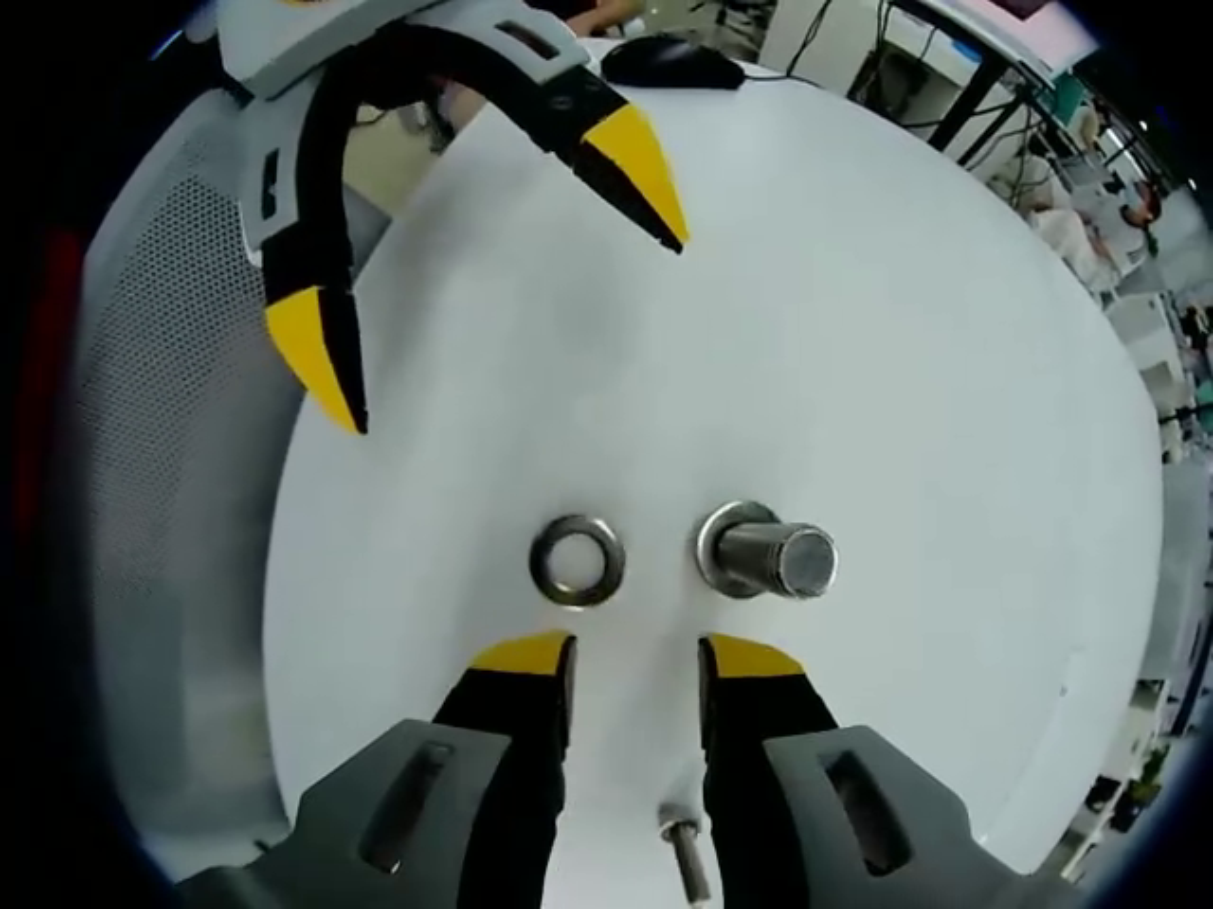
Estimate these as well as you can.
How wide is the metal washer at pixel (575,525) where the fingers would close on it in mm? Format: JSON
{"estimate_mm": 36}
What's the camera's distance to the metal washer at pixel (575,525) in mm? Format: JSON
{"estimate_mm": 150}
